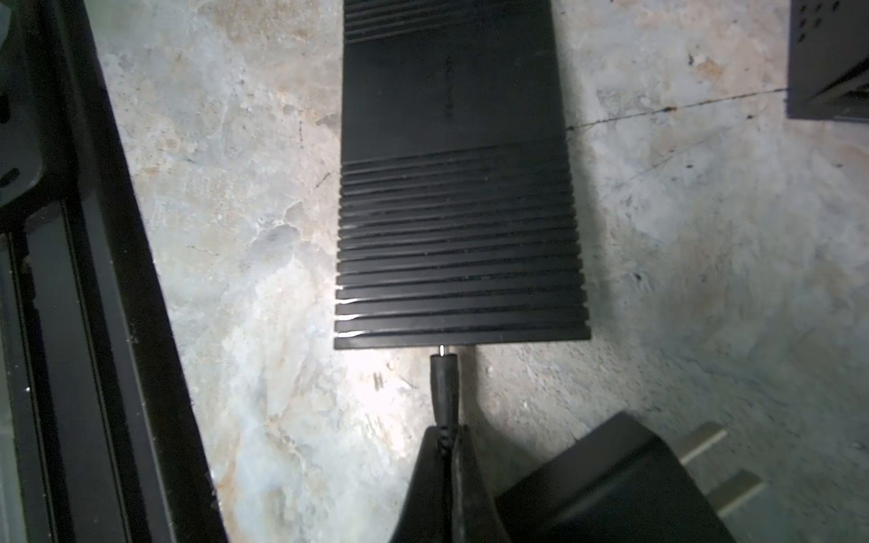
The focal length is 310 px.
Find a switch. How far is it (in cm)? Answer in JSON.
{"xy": [456, 211], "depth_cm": 9.7}
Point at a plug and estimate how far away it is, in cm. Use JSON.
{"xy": [444, 383], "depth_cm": 9.1}
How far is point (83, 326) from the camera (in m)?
0.126
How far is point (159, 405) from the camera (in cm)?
11.7
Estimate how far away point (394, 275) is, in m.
0.094
